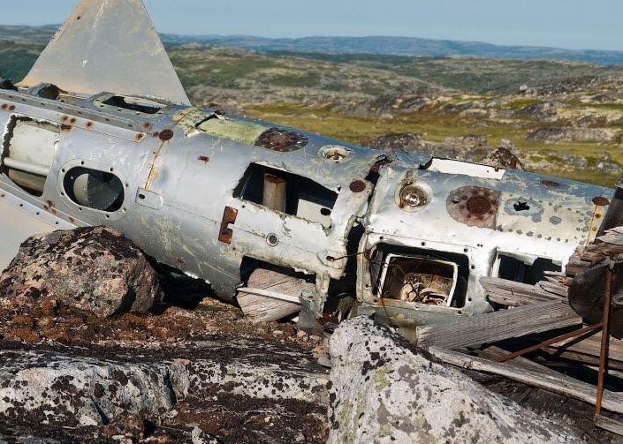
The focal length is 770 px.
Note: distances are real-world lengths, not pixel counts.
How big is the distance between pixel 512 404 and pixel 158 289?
24.8ft

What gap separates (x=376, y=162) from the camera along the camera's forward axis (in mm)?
14368

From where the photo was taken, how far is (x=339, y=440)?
9.71 m

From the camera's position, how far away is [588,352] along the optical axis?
1167 centimetres

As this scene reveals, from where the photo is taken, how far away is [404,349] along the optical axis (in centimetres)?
1030

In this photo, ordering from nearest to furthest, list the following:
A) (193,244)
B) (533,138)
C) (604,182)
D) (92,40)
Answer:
1. (193,244)
2. (92,40)
3. (604,182)
4. (533,138)

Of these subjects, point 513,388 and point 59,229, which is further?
point 59,229

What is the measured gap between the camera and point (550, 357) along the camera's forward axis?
12007mm

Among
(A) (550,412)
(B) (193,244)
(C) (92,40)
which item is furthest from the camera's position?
(C) (92,40)

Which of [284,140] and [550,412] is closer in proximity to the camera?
[550,412]

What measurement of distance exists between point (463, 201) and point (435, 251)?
3.25ft

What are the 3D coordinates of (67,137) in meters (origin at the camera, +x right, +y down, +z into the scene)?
(-4.95, -1.72, 15.31)

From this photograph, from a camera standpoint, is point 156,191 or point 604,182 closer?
point 156,191

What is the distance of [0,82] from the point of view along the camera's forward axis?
658 inches

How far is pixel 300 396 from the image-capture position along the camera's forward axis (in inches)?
461

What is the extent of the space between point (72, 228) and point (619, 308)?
10244 millimetres

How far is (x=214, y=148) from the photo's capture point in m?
14.7

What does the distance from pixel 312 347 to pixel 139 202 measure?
14.0 feet

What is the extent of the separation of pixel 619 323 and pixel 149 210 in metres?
8.33

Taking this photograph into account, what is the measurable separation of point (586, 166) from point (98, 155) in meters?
34.4

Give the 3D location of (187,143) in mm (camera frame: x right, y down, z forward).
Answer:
(-2414, -1533, 14827)

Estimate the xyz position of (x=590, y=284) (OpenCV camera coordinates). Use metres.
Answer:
(3.89, 0.87, 10.97)

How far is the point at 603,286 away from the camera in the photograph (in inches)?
430
